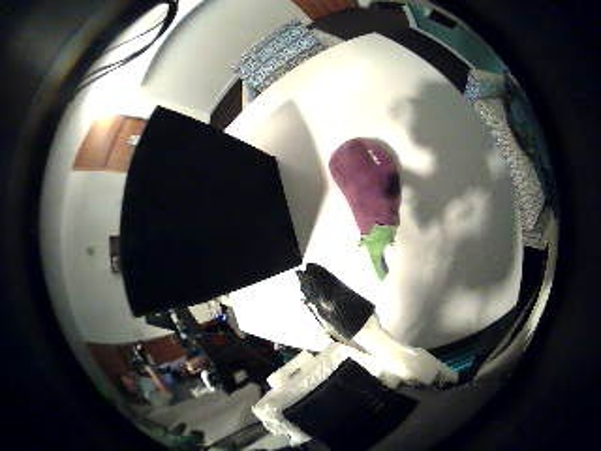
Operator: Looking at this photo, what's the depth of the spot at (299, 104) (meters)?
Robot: 0.303 m
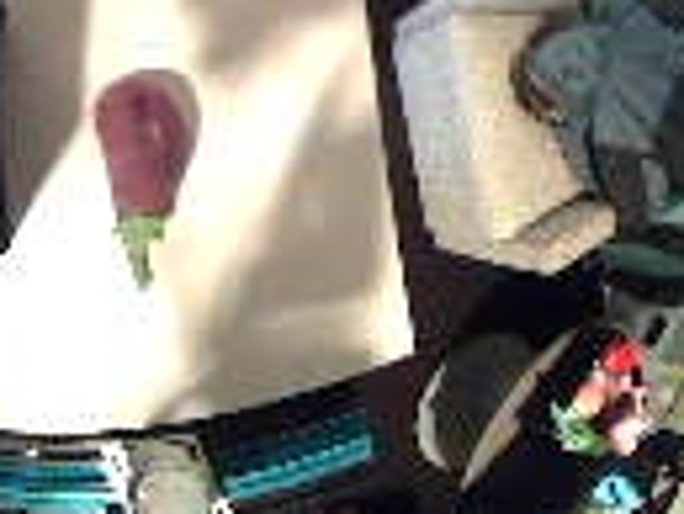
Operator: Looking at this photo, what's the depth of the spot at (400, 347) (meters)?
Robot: 0.593 m
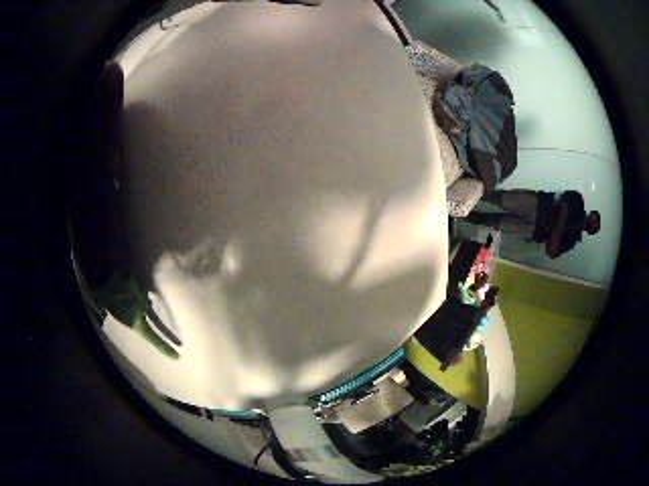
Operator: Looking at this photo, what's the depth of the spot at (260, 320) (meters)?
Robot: 0.081 m
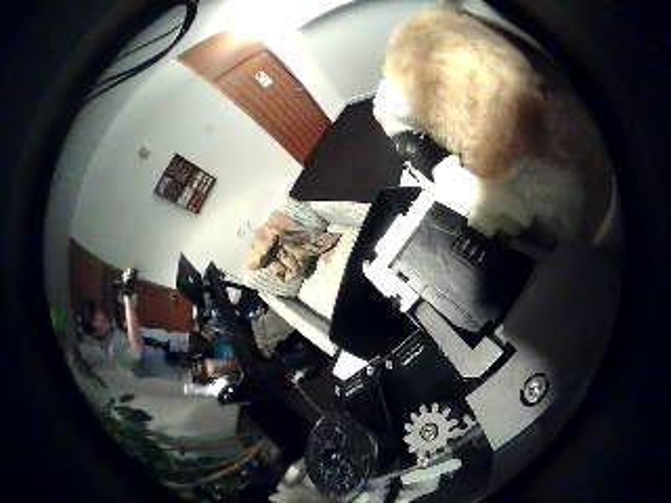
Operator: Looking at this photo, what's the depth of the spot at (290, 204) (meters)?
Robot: 1.009 m
